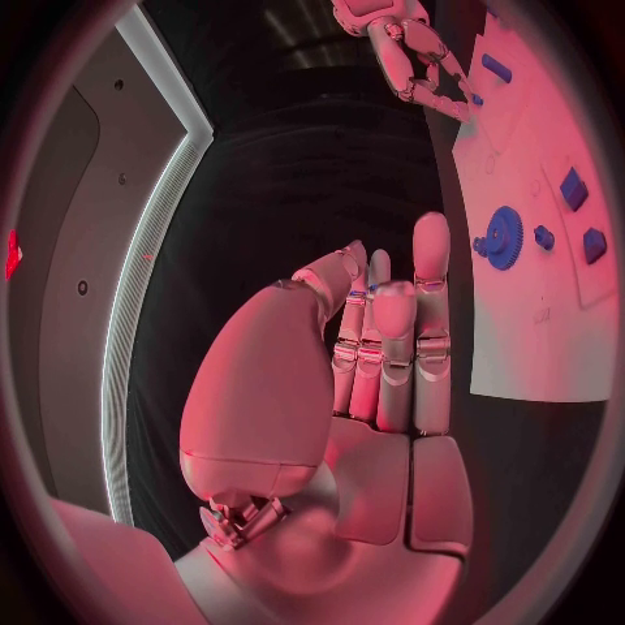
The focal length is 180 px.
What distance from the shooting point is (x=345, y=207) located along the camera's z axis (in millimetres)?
641

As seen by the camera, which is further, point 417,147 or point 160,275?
point 160,275

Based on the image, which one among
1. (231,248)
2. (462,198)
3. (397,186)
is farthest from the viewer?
(231,248)

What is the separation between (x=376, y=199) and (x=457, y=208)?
0.407 m

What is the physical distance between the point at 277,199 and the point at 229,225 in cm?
26.8

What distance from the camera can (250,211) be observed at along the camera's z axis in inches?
29.75

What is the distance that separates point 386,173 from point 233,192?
76.9 centimetres

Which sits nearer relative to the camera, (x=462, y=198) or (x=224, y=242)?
(x=462, y=198)

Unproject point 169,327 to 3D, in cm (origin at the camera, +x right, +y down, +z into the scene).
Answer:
(-81.3, 6.3, 79.4)

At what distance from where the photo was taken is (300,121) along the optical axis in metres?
0.798

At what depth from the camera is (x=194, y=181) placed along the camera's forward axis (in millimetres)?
959

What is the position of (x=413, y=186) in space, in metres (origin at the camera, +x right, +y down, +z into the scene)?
(0.407, -0.419, 0.591)

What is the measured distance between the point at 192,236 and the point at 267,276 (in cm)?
61.5

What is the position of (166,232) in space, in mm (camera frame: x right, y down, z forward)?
(-1071, -467, 952)

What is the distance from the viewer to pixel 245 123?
3.071ft

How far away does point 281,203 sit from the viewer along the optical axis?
0.717m

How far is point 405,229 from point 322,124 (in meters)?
0.677

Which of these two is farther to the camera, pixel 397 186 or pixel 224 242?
pixel 224 242

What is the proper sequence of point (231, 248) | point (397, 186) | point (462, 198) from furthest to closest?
point (231, 248) > point (397, 186) > point (462, 198)

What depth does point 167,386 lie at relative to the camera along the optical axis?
0.742 meters

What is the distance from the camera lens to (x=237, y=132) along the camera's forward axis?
93.5 cm

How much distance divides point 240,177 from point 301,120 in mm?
452

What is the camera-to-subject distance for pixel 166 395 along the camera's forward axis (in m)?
0.736
